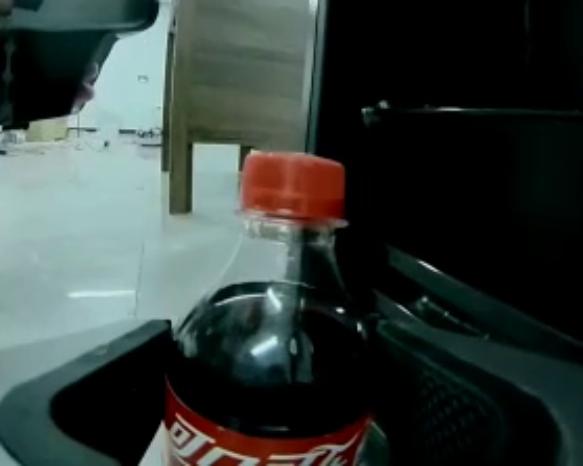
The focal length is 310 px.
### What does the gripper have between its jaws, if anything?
A bottle of dark soda.

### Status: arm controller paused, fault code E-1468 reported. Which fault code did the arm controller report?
The arm controller reported fault code E-1468.

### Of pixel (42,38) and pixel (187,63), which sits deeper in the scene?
pixel (187,63)

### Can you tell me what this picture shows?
A red-capped bottle of dark soda sits between black gripper jaws, with a pale shiny floor and a wooden piece of furniture behind it.

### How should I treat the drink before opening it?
Keep it upright and avoid shaking.

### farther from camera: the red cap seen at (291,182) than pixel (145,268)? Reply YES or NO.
NO

